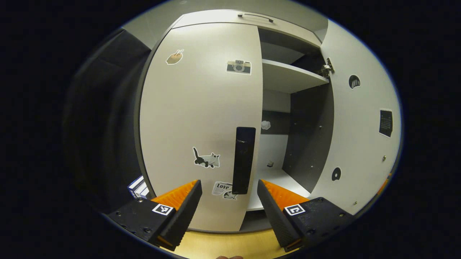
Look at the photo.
Prompt: Depth reading at the dark handle located at <245, 135>?
a) 10.9 centimeters b) 17.0 centimeters c) 7.0 centimeters d) 4.5 centimeters
Response: b) 17.0 centimeters

Prompt: Determine the physical width of the dark handle located at <245, 135>.
Response: 2.8 centimeters

